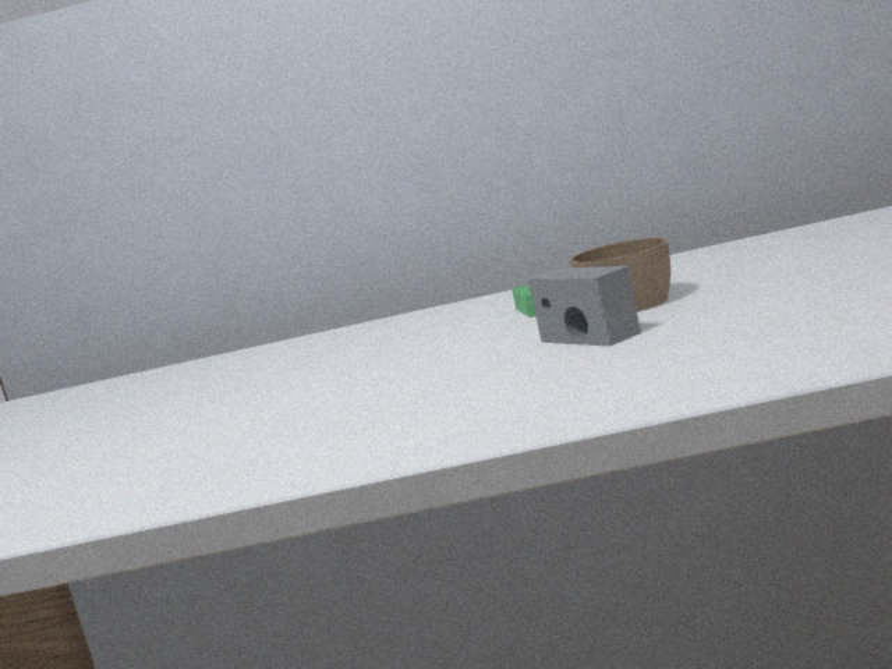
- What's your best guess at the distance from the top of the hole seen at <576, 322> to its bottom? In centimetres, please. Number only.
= 2.2
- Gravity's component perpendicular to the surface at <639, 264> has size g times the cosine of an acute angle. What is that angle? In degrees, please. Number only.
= 88
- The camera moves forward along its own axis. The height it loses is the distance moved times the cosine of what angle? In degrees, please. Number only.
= 79
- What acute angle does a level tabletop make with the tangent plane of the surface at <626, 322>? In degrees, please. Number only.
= 90
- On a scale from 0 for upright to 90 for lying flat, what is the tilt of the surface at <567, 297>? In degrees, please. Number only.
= 0
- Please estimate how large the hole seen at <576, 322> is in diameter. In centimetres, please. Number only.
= 3.2
